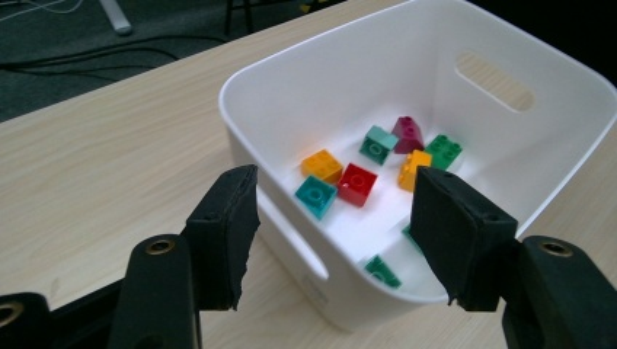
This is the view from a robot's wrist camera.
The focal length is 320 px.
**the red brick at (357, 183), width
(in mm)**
31 millimetres

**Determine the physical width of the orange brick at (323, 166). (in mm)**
42 millimetres

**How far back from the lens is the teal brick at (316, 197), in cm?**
30.5 centimetres

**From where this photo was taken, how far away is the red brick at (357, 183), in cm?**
31.9 centimetres

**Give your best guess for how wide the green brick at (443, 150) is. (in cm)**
3.1 centimetres

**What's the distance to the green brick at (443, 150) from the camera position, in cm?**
34.8 centimetres

